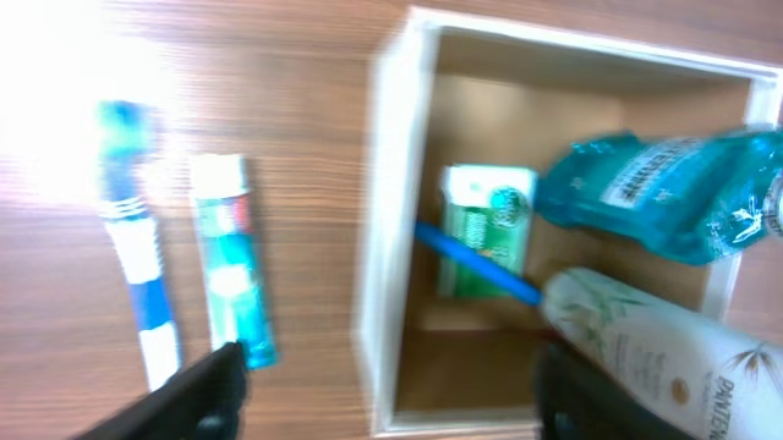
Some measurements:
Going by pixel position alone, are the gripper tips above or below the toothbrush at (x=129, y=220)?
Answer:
below
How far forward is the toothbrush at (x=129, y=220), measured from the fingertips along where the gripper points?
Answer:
approximately 0.146m
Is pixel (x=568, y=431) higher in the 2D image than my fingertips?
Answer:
no
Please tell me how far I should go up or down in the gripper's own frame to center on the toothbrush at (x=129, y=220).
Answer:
down 0.034m
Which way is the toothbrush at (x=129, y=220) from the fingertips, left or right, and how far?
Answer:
left 0.161m
